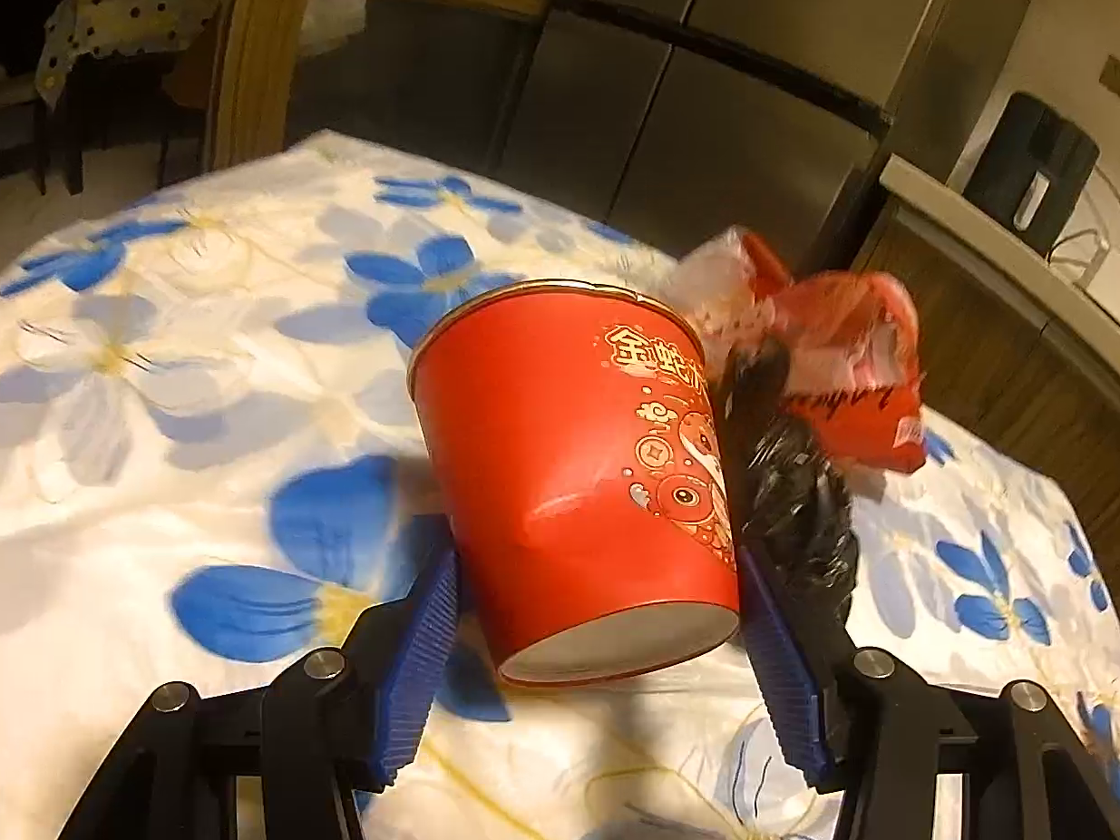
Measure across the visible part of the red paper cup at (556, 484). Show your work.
Actual size ≈ 5.9 cm
Opposite edges: (449, 512), (715, 443)
Size in pixels = sqrt((715 - 449)^2 + (512 - 443)^2) = 275 px
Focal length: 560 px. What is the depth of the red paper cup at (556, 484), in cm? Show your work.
Depth = focal length * actual size / size in pixels = 560 * 5.9 / 275 = 12.0 cm
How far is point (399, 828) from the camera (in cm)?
9.0
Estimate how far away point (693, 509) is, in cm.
10.3
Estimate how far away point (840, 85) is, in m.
0.615
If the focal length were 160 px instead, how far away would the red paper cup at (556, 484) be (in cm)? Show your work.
Depth = focal length * actual size / size in pixels = 160 * 5.9 / 275 = 3.4 cm
